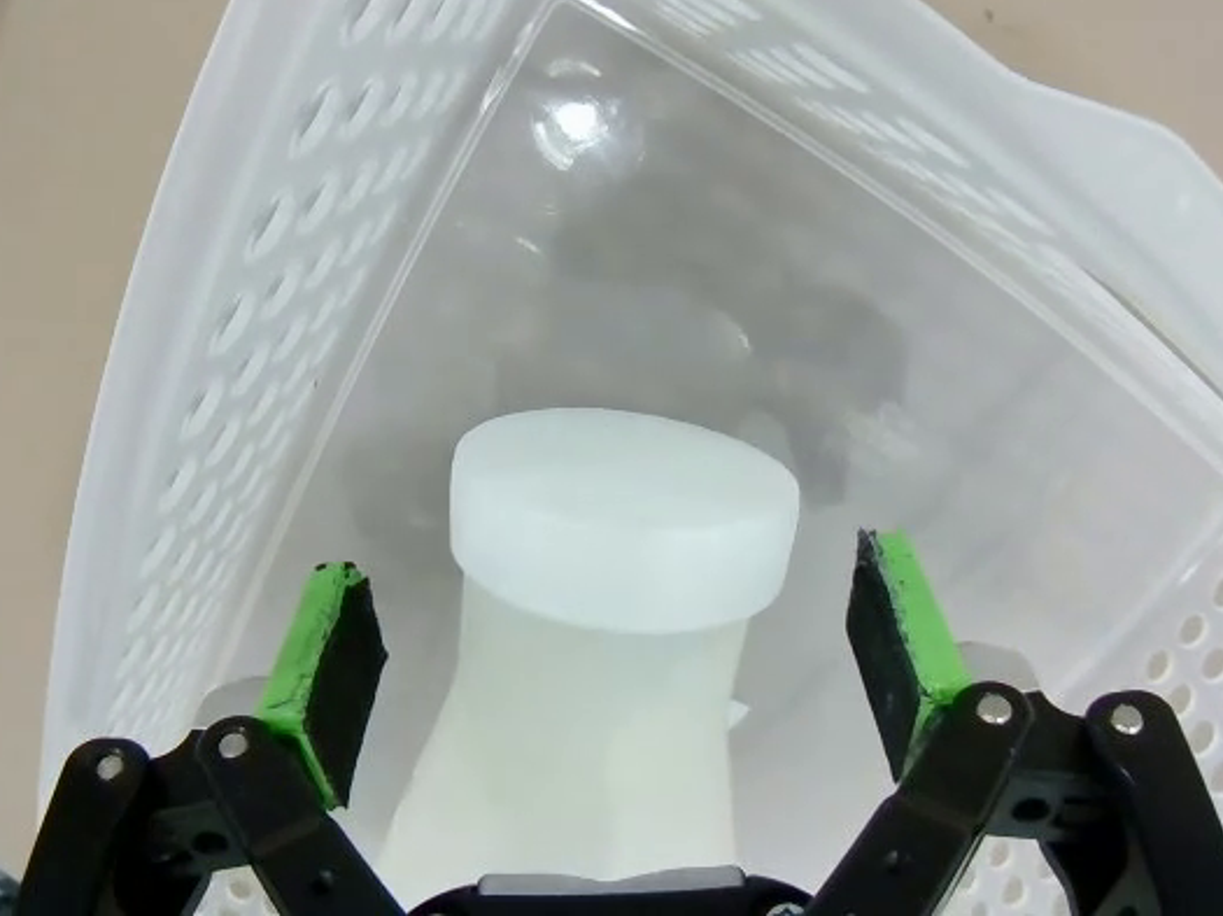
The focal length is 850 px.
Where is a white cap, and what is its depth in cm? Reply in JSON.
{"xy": [611, 520], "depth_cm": 11.0}
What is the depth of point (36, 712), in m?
0.209
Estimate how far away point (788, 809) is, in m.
0.199
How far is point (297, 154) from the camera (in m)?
0.081
